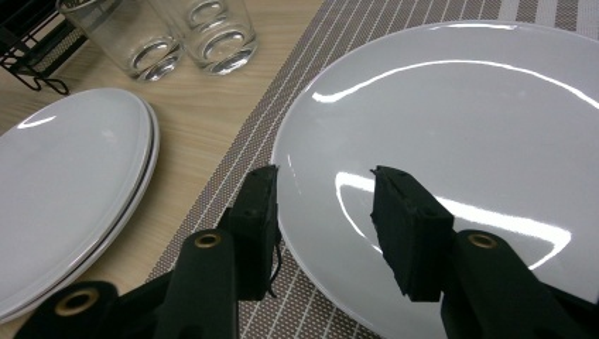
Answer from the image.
- the spot at pixel column 219, row 41 depth: 25.4 cm
- the spot at pixel column 269, row 211 depth: 7.9 cm
- the spot at pixel column 513, row 195 depth: 14.9 cm
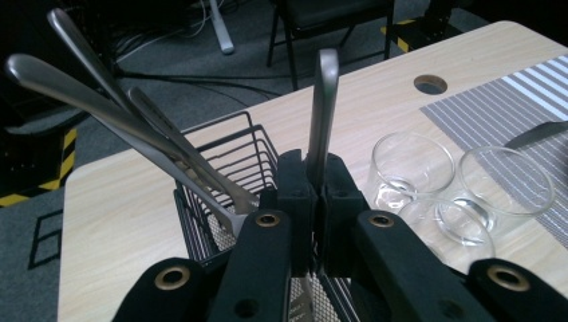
- the spot at pixel column 482, row 59 depth: 48.1 cm
- the spot at pixel column 504, row 163 depth: 27.6 cm
- the spot at pixel column 494, row 200 depth: 31.1 cm
